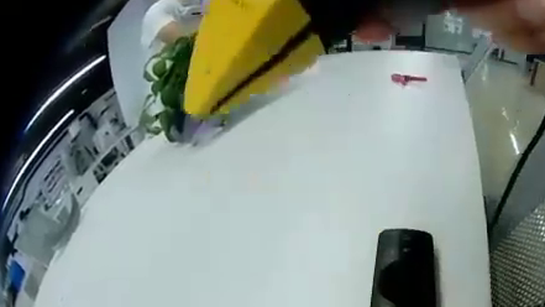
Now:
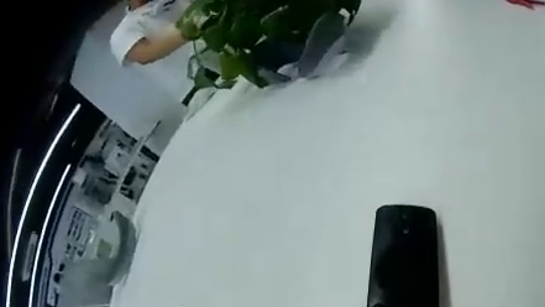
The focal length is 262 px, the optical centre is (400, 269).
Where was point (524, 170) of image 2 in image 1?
[189, 230]
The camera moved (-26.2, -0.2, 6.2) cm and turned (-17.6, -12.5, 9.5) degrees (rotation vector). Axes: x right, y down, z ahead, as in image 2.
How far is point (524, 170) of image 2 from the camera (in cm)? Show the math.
Same point in image 1: (189, 230)
Lens distortion: too large to triangulate
Depth ≈ 16.0 cm
